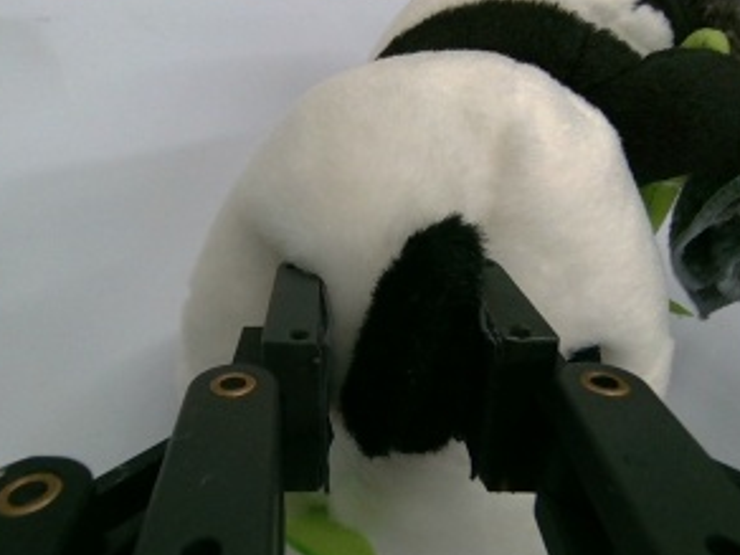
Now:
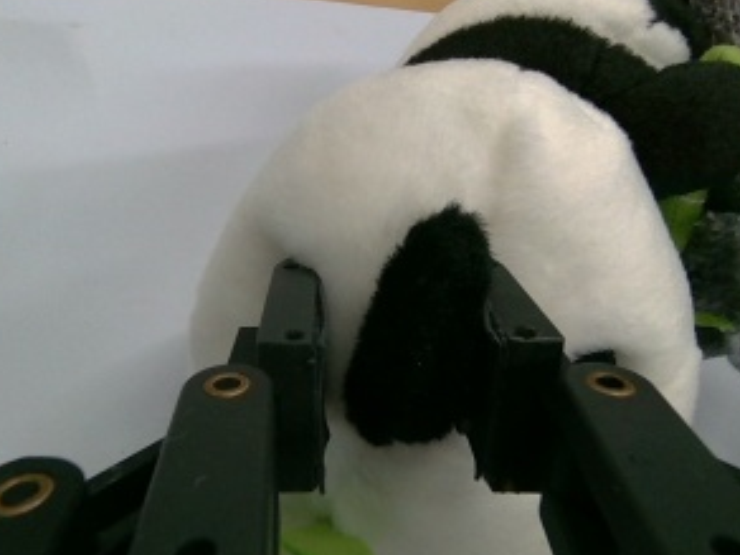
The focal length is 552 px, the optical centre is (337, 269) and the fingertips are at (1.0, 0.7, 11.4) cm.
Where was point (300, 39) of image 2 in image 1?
[275, 25]
